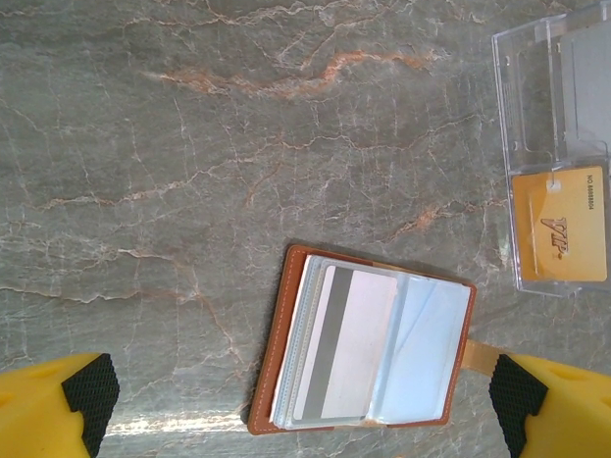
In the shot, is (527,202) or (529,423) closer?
(529,423)

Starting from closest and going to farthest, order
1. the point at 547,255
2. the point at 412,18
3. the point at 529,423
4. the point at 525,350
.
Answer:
the point at 529,423 < the point at 412,18 < the point at 547,255 < the point at 525,350

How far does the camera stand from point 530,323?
332 mm

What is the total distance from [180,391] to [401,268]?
0.493 feet

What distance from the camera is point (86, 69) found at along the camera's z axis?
0.511 feet

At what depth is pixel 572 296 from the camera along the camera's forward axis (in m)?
0.362

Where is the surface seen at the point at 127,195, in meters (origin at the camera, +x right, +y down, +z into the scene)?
(-0.079, -0.015, 0.168)

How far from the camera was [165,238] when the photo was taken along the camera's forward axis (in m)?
0.178

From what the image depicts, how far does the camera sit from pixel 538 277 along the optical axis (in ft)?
0.999

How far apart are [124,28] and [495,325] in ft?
1.038

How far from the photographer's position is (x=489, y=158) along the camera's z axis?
28.4 centimetres

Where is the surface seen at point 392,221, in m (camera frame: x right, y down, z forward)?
(0.055, -0.005, 0.245)

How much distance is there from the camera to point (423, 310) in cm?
25.2

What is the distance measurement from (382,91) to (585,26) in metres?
0.149

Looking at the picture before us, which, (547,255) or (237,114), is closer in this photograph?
(237,114)

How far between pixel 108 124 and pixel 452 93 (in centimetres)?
21.2

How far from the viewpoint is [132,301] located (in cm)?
17.4
